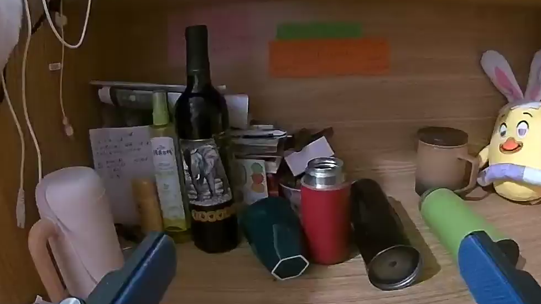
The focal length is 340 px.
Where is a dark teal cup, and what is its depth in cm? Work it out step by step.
Pixel: (277, 237)
Edges: (251, 250), (301, 228)
Size in pixels = sqrt((301 - 251)^2 + (250 - 228)^2) = 55 px
Real size ≈ 6.6 cm
Depth = focal length * real size / size in pixels = 340 * 6.6 / 55 = 40.8 cm
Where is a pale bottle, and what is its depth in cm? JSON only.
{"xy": [166, 168], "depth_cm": 42.2}
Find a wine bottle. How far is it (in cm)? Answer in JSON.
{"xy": [206, 146], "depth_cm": 38.9}
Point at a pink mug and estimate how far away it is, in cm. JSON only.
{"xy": [78, 223], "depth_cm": 26.4}
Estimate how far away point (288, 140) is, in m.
0.53
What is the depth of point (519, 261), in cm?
37.1
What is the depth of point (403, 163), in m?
0.62
